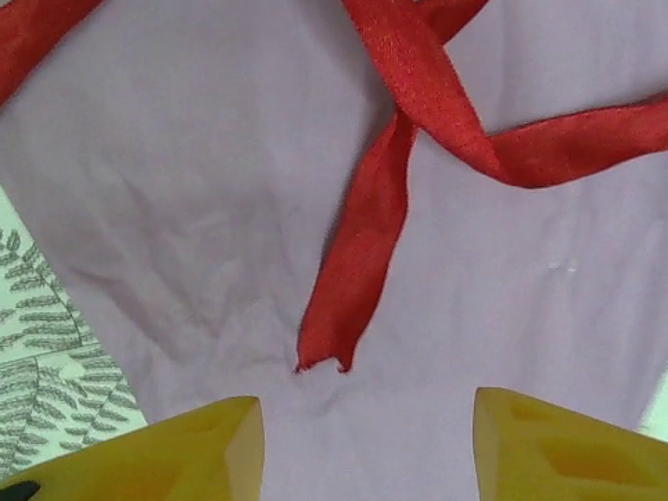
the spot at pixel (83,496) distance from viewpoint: 66 mm
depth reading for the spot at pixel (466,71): 145 mm
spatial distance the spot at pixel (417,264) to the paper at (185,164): 73 mm
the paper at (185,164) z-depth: 144 mm
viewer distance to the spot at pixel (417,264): 164 mm
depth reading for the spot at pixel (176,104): 138 mm
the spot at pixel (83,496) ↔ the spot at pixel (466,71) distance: 129 mm
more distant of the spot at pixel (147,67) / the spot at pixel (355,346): the spot at pixel (355,346)
